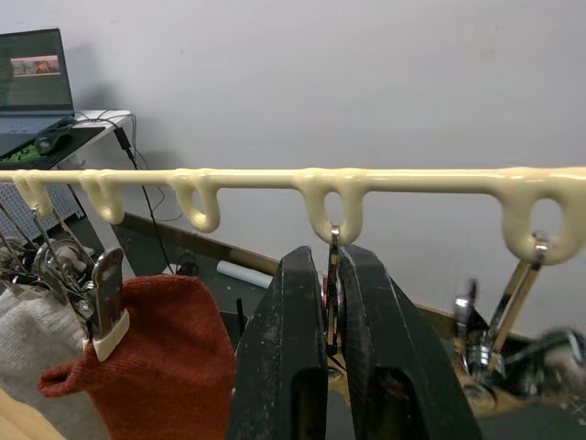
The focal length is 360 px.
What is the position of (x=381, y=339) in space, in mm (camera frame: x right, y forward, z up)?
(15, 62, -21)

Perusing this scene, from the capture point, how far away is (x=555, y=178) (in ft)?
0.25

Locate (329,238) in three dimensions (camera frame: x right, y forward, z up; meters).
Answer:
(0.009, 0.094, -0.005)

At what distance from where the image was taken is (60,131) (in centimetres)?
89.9

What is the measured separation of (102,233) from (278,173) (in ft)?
3.44

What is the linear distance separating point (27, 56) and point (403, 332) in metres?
1.25

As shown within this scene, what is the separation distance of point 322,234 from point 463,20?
712 mm

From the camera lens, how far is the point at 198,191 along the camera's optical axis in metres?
0.10

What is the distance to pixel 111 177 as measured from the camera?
11.4cm

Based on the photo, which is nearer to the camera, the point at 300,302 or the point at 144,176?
the point at 300,302

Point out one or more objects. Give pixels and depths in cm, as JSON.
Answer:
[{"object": "metal clip", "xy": [331, 276], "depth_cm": 9.0}]

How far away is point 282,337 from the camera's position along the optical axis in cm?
6.2

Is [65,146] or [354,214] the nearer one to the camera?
[354,214]

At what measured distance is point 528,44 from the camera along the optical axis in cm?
61.3

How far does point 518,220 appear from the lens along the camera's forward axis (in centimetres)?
8.0

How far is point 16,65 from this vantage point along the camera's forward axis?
3.167ft

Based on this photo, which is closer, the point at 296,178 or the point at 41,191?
the point at 296,178
